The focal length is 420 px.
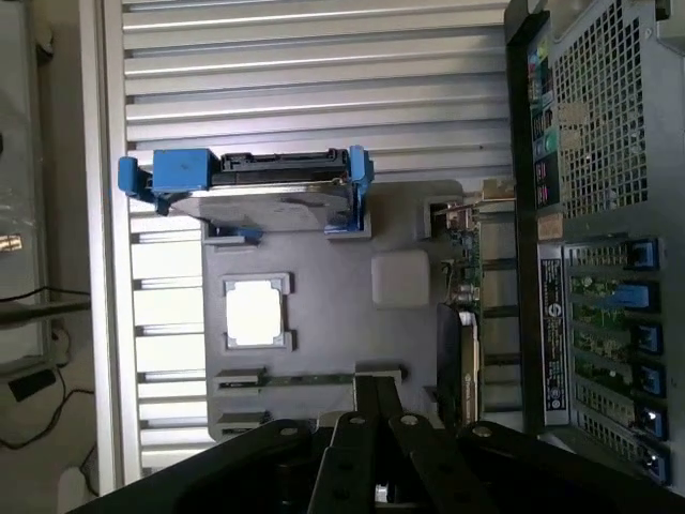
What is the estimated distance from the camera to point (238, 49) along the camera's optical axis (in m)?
0.36

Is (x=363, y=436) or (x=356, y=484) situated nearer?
(x=356, y=484)

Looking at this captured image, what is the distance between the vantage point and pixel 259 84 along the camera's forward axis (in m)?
0.36

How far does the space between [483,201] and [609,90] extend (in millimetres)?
95

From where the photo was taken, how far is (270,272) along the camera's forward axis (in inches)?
13.54

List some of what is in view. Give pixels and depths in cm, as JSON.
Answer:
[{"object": "processor", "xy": [256, 312], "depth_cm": 33.4}, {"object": "expansion card", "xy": [466, 310], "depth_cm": 27.8}]

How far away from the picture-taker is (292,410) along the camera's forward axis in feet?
1.13

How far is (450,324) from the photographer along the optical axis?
0.29 meters

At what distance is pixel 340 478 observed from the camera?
0.262 ft

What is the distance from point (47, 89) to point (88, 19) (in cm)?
110.5

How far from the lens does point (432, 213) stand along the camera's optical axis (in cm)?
31.3

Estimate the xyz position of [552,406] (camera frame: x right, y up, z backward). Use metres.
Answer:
(0.165, -0.113, -0.327)

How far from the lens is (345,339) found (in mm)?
344

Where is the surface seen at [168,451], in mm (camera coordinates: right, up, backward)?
(-148, -162, -358)

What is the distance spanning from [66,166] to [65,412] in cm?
72.3

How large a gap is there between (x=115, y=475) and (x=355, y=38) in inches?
16.83

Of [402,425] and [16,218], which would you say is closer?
[402,425]

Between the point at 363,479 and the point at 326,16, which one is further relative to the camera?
the point at 326,16
